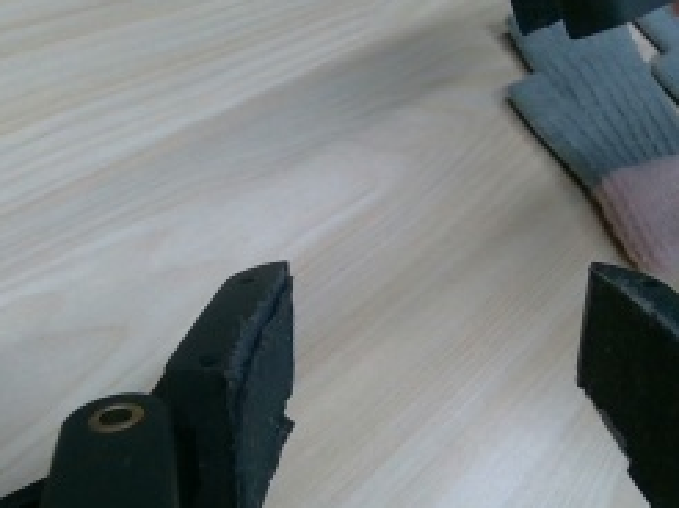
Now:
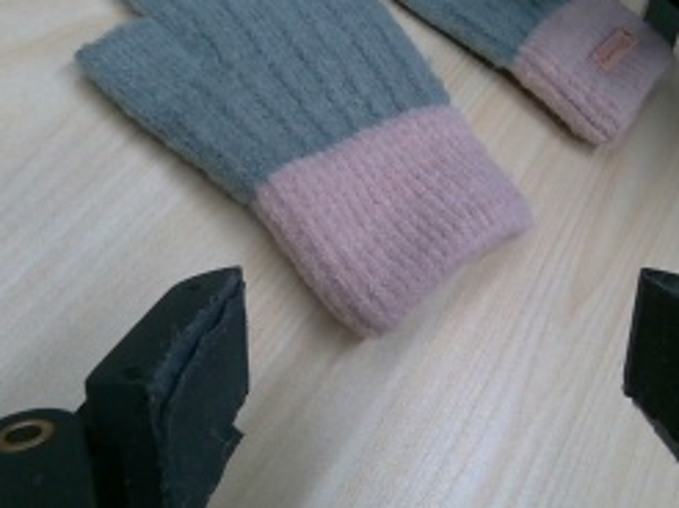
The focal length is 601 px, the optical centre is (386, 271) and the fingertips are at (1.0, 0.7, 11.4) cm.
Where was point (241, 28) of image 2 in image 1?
[588, 88]
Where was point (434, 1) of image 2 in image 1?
out of view
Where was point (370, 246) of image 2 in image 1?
[661, 223]
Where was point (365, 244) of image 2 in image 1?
[658, 221]
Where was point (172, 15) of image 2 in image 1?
[552, 73]
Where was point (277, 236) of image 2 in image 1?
[606, 207]
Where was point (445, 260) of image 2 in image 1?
out of view
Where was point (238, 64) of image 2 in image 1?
[588, 108]
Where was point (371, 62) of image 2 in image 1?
[655, 121]
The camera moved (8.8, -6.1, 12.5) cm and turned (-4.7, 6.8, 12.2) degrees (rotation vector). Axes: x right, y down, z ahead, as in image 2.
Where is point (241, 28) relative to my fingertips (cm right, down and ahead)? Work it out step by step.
Match in image 1: (588, 88)
Lens distortion: small
Corrected for the turn = (588, 88) rotated by (4.7, -6.8, -12.2) degrees = (469, 7)
Shift in x = 469 - 241 = 228 px
Pixels from centre = 469 - 386 = 83 px
Depth = (focal length × move right - pixels from centre × move ahead) / shift = (601 × 8.8 - 83 × 12.5) / 228 = (5288.8 - 1037.5) / 228 = 4251.3 / 228 = 18.6 cm
Right of the camera = (x - centre x) × depth / focal length = (241 - 386) × 18.6 / 601 = -4.5 cm
Down from the camera = (y - centre y) × depth / focal length = (28 - 271) × 18.6 / 601 = -7.5 cm
From the fingertips = (right, down, depth) - fingertips = (-4.5, -7.5, 18.6) - (1.0, 0.7, 11.4) = (-5.5, -8.2, 7.2) cm
Between the fingers? no
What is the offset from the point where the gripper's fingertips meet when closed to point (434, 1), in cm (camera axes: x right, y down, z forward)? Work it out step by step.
Match in image 1: out of view, so can't triangulate
Depth by eye ≈ 23.0 cm
Right of the camera = (x - centre x) × depth / focal length = (434 - 386) × 23.0 / 601 = 1.8 cm
Down from the camera = (y - centre y) × depth / focal length = (1 - 271) × 23.0 / 601 = -10.3 cm
From the fingertips = (right, down, depth) - fingertips = (1.8, -10.3, 23.0) - (1.0, 0.7, 11.4) = (0.8, -11.0, 11.6) cm
Between the fingers? no
